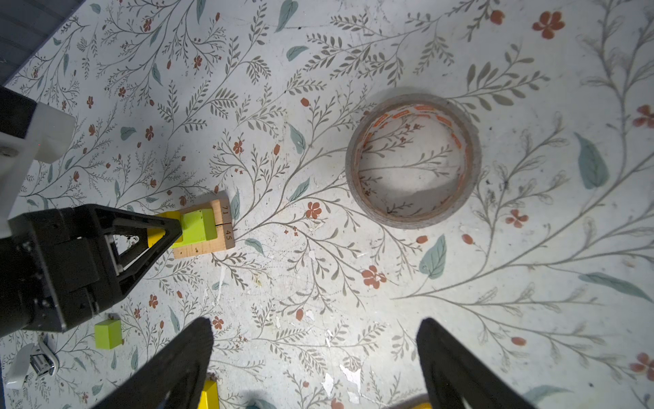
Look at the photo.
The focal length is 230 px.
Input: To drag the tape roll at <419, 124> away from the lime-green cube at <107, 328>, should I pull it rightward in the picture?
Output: Yes
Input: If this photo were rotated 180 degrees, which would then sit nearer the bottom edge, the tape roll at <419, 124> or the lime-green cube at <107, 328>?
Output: The tape roll
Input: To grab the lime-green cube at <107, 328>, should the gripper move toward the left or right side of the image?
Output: Left
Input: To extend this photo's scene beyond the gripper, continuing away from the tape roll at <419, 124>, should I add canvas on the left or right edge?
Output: Left
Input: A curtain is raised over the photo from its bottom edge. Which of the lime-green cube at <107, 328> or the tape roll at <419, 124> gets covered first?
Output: The lime-green cube
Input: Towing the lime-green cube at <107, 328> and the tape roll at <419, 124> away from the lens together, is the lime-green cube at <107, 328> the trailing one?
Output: No
